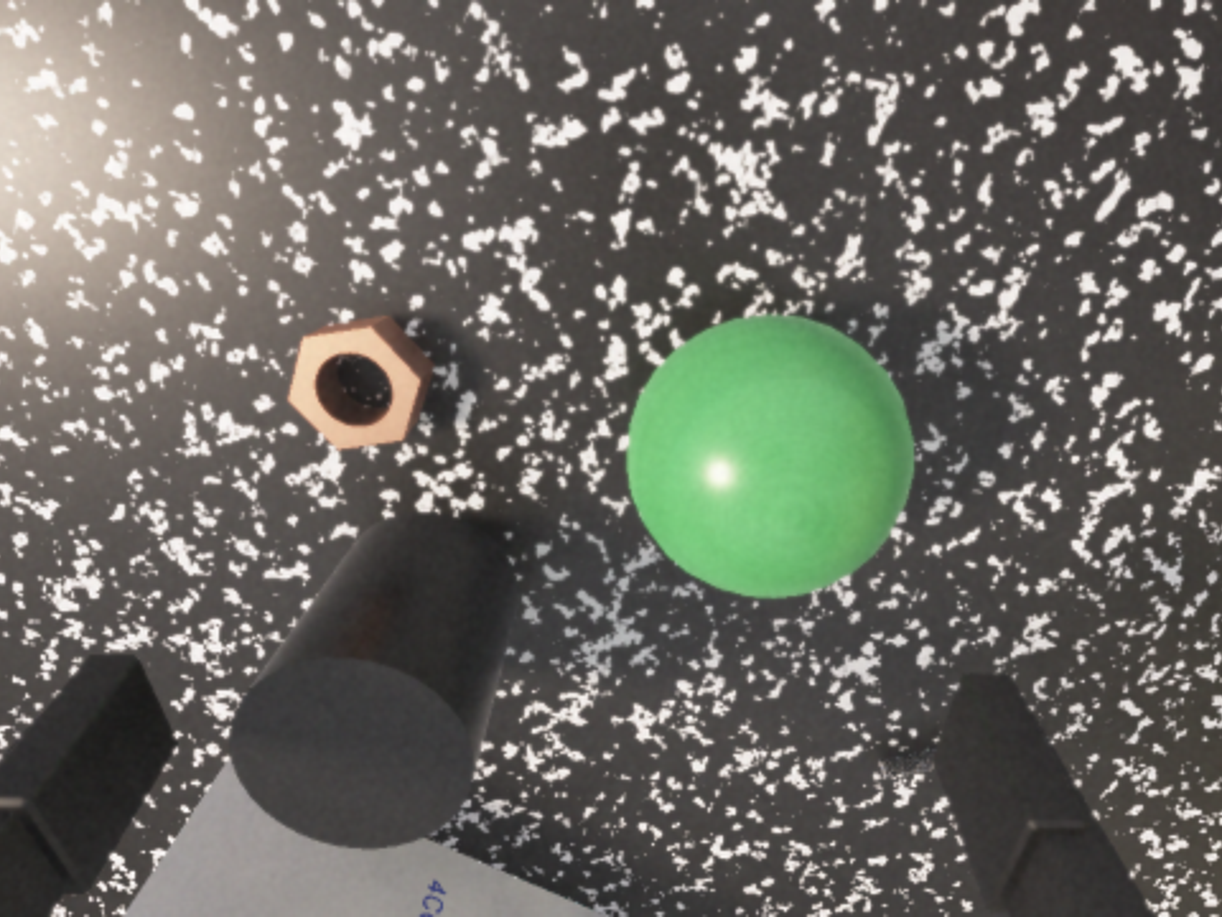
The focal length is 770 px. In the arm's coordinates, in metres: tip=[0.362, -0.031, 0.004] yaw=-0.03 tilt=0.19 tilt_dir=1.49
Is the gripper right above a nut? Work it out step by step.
Nut: at (332, 398)
Spot straight below the gripper: (580, 527)
Error right in the image ≈ -0.042 m
Error up in the image ≈ 0.027 m
Image right, in the arm's axes = (cos(yaw), sin(yaw)) = (cos(-0.03), sin(-0.03)) = (1.000, -0.030)
Image up, in the arm's axes = (-sin(yaw), cos(yaw)) = (0.030, 1.000)
Move = error right × image right + error up × image up = -0.042 × (1.000, -0.030) + 0.027 × (0.030, 1.000) = (-0.041, 0.028) m
Target = tip + move = (0.362, -0.031) + (-0.041, 0.028) = (0.321, -0.003) m
Distance to move = √((-0.041)² + 0.028²) = 0.050 m
Lined up (within 0.02 m)? 0.050 ≥ 0.02, so no
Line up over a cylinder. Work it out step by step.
Cylinder: at (383, 686)
Spot straight below the gripper: (580, 527)
Error right in the image ≈ -0.024 m
Error up in the image ≈ -0.002 m
Image right, in the arm's axes = (cos(yaw), sin(yaw)) = (cos(-0.03), sin(-0.03)) = (1.000, -0.030)
Image up, in the arm's axes = (-sin(yaw), cos(yaw)) = (0.030, 1.000)
Move = error right × image right + error up × image up = -0.024 × (1.000, -0.030) + (-0.002) × (0.030, 1.000) = (-0.024, -0.001) m
Target = tip + move = (0.362, -0.031) + (-0.024, -0.001) = (0.338, -0.032) m
Distance to move = √((-0.024)² + (-0.001)²) = 0.024 m
Lined up before moving (within 0.02 m)? 0.024 ≥ 0.02, so no
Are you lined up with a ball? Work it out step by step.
Ball: at (770, 457)
Spot straight below the gripper: (580, 527)
Error right in the image ≈ 0.027 m
Error up in the image ≈ 0.031 m
Image right, in the arm's axes = (cos(yaw), sin(yaw)) = (cos(-0.03), sin(-0.03)) = (1.000, -0.030)
Image up, in the arm's axes = (-sin(yaw), cos(yaw)) = (0.030, 1.000)
Move = error right × image right + error up × image up = 0.027 × (1.000, -0.030) + 0.031 × (0.030, 1.000) = (0.028, 0.030) m
Target = tip + move = (0.362, -0.031) + (0.028, 0.030) = (0.390, -0.001) m
Distance to move = √(0.028² + 0.030²) = 0.041 m
Lined up (within 0.02 m)? 0.041 ≥ 0.02, so no
